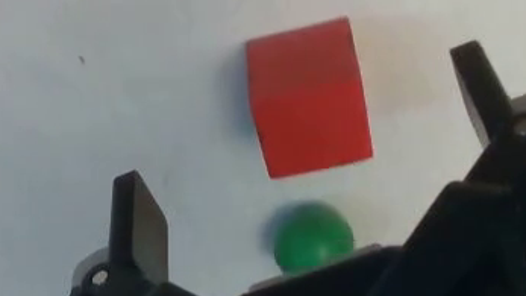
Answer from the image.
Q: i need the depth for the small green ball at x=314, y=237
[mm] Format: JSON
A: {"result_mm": 487}
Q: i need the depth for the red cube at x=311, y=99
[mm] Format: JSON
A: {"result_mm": 402}
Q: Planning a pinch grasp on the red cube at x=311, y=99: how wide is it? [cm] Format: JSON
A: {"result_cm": 4.9}
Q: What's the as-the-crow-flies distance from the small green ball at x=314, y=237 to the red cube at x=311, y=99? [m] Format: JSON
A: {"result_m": 0.103}
